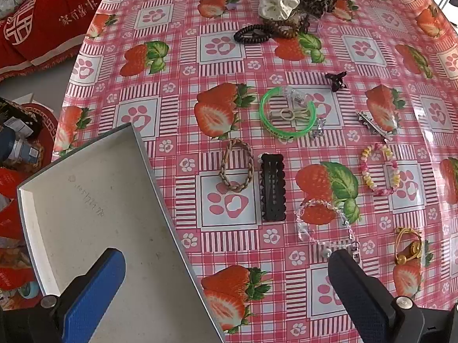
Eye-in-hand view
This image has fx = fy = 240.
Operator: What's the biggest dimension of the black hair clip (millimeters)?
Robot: 82
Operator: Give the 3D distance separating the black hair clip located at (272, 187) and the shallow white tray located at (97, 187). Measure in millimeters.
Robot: 234
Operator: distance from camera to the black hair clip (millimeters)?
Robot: 287
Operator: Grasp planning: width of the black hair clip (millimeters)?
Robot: 30
